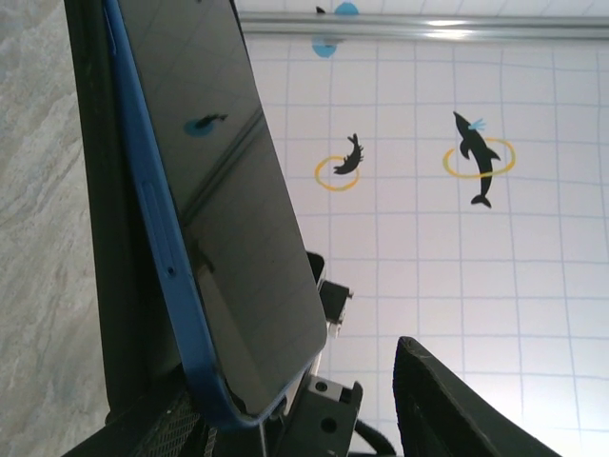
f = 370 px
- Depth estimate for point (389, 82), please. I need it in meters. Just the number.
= 0.715
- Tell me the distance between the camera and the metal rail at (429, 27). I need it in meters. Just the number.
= 0.706
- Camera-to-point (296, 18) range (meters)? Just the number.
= 0.703
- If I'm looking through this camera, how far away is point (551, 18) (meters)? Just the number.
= 0.698
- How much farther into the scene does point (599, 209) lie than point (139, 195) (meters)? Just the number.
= 0.603
